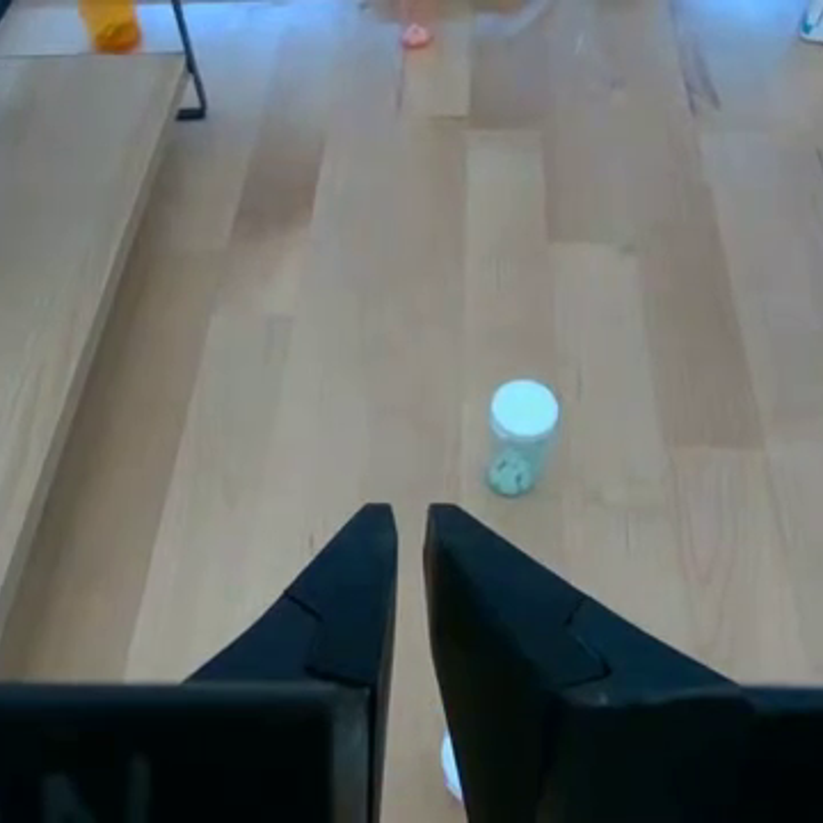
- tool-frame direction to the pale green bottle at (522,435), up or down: Down.
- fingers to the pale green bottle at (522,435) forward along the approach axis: 7 inches.
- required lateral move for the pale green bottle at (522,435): Right.
